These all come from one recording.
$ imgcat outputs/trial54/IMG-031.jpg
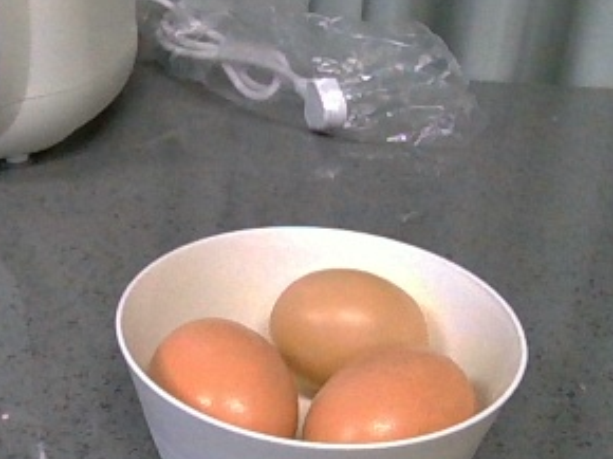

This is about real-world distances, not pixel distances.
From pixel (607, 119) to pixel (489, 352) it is 39.9 cm.
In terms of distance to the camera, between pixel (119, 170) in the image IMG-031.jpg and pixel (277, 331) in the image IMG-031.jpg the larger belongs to pixel (119, 170) in the image IMG-031.jpg.
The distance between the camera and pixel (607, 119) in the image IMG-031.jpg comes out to 61.4 cm.
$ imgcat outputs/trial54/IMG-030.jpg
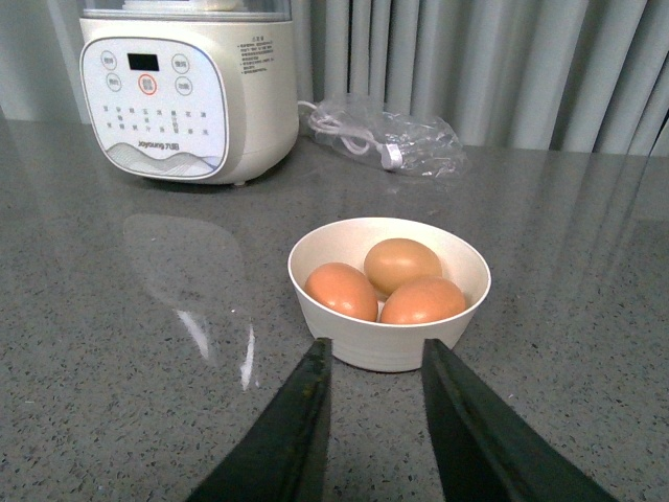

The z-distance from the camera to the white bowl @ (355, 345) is 22.2 cm.
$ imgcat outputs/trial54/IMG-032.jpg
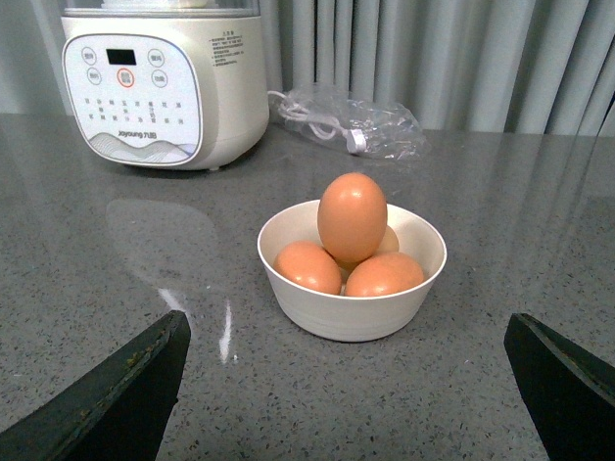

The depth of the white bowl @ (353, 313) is 21.4 cm.
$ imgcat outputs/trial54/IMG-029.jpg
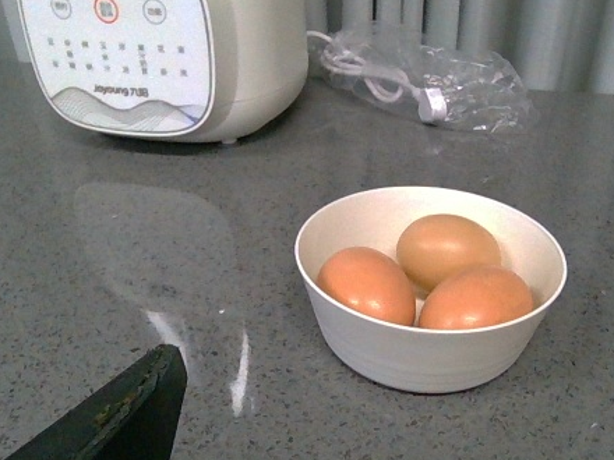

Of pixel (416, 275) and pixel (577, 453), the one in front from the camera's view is pixel (577, 453).
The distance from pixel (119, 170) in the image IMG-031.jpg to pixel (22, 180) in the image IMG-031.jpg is 5.4 cm.
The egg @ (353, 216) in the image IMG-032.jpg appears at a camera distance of 22.9 cm.
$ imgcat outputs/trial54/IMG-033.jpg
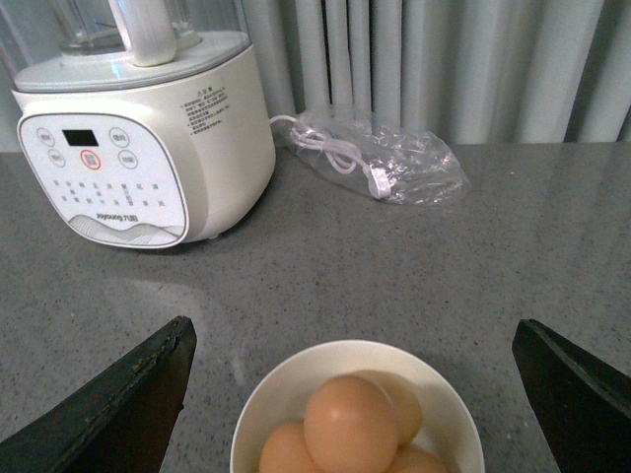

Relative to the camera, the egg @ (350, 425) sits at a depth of 16.3 cm.
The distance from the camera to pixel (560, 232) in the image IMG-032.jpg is 35.8 cm.
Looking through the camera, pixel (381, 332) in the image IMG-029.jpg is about 20.8 cm away.
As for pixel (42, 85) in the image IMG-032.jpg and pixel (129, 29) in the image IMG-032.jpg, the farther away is pixel (42, 85) in the image IMG-032.jpg.
